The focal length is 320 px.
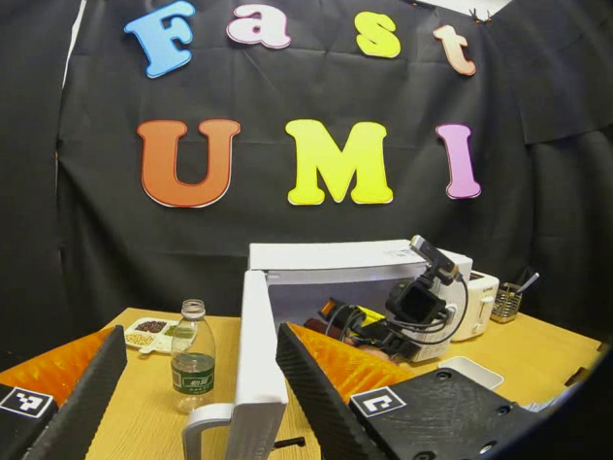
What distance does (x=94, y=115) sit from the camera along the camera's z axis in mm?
699

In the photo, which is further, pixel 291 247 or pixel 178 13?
pixel 178 13

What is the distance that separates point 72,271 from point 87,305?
0.132 metres

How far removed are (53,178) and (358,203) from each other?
90.6 centimetres

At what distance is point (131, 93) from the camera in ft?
2.435

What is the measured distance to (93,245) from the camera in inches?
29.10

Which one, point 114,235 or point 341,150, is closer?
point 114,235

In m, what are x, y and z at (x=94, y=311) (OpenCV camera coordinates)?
(-0.611, 0.308, 0.752)

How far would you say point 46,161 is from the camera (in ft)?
1.979

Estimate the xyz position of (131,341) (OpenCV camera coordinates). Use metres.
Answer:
(-0.322, 0.265, 0.508)

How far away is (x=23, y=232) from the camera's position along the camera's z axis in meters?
0.549

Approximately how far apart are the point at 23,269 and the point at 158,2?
1132 millimetres

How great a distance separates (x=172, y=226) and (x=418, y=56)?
110.9 cm

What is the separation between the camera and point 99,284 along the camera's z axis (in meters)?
0.751

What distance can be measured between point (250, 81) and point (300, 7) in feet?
1.454

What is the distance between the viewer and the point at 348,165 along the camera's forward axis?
926mm

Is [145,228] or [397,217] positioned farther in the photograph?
[397,217]

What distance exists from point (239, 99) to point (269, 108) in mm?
98

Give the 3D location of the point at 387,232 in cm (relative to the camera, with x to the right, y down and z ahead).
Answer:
(25.7, 1.4, 95.4)

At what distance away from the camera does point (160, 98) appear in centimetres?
77.6

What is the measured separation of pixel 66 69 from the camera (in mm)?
622
